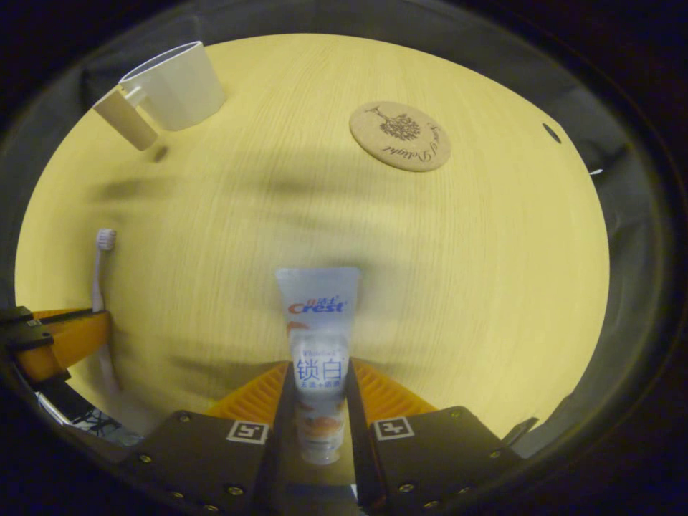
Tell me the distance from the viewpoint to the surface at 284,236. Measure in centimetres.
15.3
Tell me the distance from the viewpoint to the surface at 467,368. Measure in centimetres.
15.9
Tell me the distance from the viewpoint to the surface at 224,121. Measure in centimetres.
16.0
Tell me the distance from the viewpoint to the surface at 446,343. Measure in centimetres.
15.9
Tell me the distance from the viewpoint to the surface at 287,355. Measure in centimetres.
14.0
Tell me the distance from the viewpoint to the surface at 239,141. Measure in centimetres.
15.9
